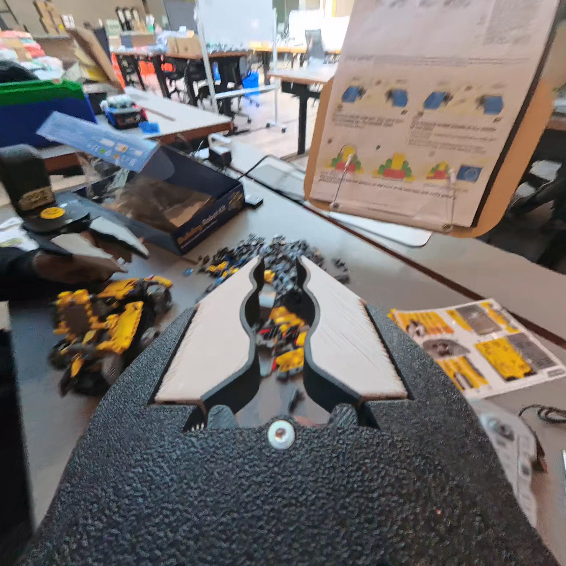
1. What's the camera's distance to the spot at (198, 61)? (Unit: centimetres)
279.9 cm.
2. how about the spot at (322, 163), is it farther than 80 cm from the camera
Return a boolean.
False
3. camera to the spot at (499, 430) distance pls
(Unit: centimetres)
23.2 cm.
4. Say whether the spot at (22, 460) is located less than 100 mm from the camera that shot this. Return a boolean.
False
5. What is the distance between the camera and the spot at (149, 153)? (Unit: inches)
14.1 in.
